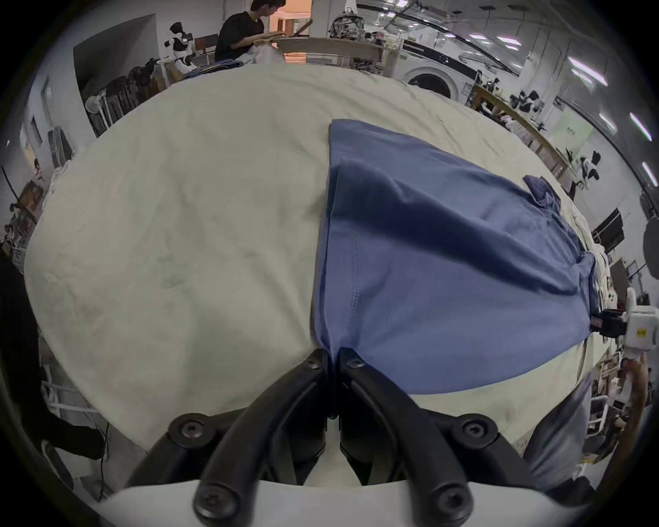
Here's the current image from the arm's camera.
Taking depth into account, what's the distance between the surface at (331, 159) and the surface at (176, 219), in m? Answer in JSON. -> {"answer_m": 0.157}
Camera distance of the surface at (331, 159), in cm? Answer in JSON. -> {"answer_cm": 18.2}
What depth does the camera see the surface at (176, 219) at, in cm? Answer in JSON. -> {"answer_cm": 13.1}
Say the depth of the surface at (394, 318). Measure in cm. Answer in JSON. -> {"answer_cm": 13.7}
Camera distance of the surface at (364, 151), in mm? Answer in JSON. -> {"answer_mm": 180}
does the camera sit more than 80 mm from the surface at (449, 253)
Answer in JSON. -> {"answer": true}
